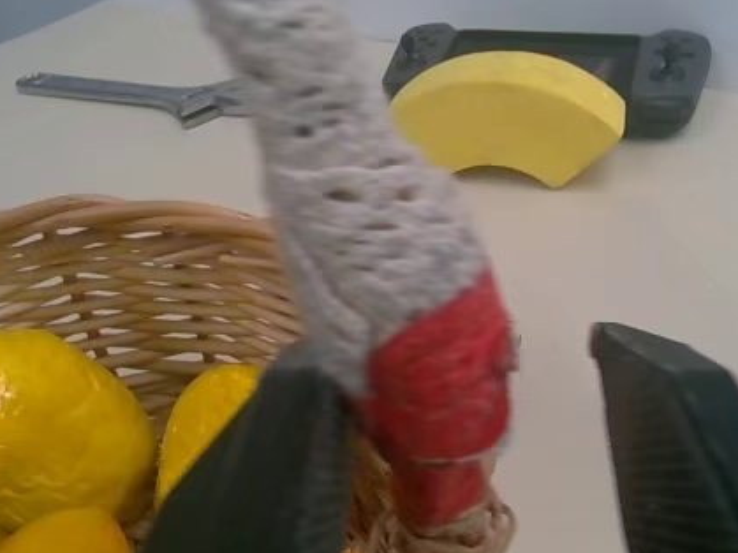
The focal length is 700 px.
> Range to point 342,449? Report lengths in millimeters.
85 millimeters
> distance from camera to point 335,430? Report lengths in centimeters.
8.2 centimeters
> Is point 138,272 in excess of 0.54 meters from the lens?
No
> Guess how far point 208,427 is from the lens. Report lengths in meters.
0.209 meters
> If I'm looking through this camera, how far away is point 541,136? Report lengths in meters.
0.389 meters
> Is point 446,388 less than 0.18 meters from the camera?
Yes
